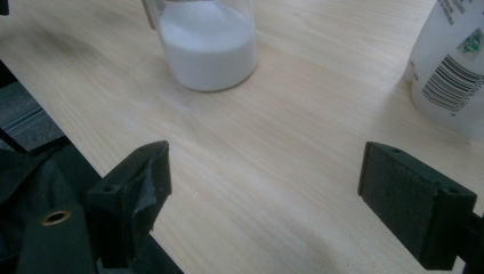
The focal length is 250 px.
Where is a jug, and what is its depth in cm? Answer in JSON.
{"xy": [207, 42], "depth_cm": 17.6}
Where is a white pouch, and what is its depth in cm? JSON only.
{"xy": [451, 63], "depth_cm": 14.3}
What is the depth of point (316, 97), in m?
0.197
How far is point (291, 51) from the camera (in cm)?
23.7
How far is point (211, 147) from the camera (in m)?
0.176
